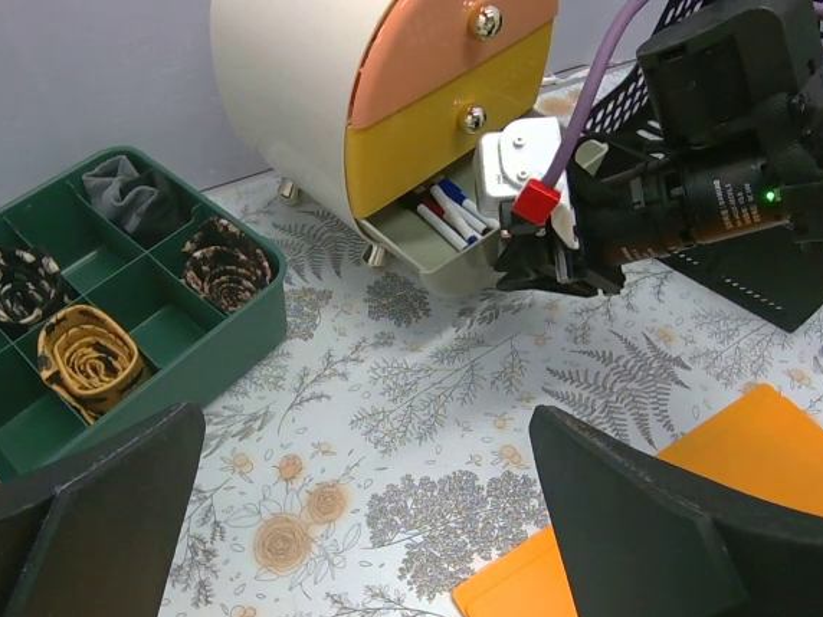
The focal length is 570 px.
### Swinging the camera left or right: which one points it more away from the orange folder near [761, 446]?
left

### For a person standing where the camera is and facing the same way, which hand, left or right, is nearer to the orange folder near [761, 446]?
right

